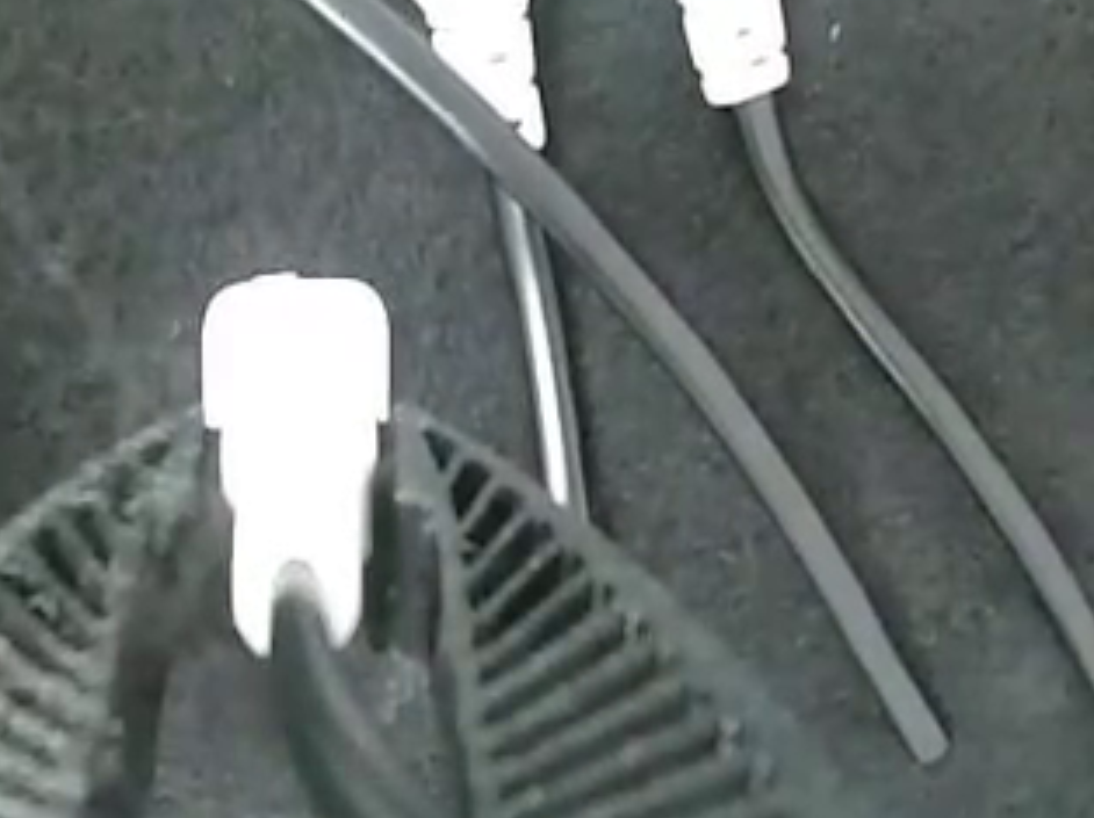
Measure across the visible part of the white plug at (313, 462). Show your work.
Actual size ≈ 1.3 cm
Edges: (217, 462), (378, 462)
Size in pixels = 378 − 217 = 161 px
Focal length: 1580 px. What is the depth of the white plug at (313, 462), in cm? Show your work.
Depth = focal length × actual size ÷ size in pixels = 1580 × 1.3 ÷ 161 = 12.8 cm
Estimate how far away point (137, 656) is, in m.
0.10
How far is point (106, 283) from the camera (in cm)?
17.9
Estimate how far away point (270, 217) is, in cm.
17.7
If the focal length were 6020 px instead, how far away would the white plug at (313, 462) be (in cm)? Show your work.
Depth = focal length × actual size ÷ size in pixels = 6020 × 1.3 ÷ 161 = 48.6 cm
